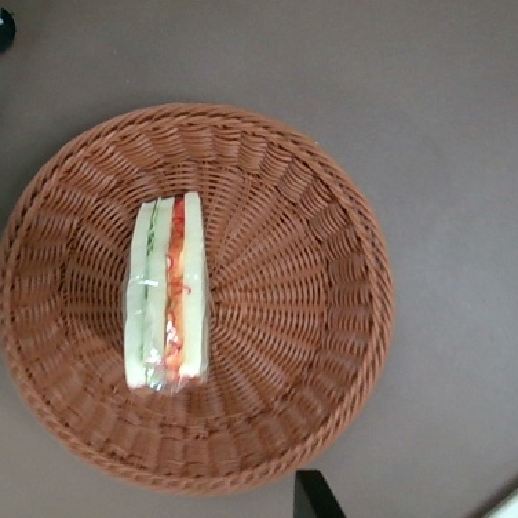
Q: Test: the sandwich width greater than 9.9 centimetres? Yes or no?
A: No
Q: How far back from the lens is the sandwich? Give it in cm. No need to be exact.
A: 35 centimetres
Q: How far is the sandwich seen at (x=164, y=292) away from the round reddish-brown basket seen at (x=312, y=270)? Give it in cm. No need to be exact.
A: 13 centimetres
